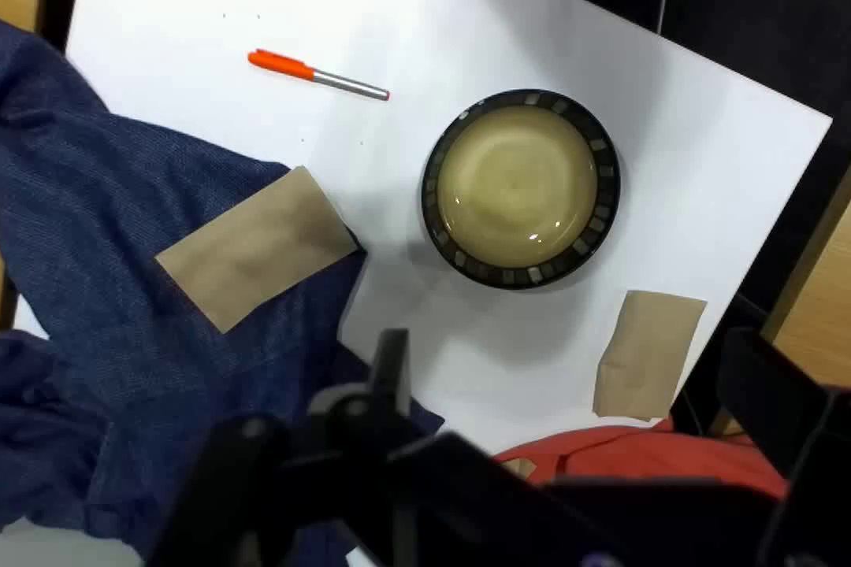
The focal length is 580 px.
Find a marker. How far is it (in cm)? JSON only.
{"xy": [273, 61], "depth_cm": 56.0}
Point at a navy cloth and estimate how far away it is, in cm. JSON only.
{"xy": [76, 431], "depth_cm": 63.3}
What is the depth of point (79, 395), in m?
0.618
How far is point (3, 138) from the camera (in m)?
0.539
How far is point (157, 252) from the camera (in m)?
0.580
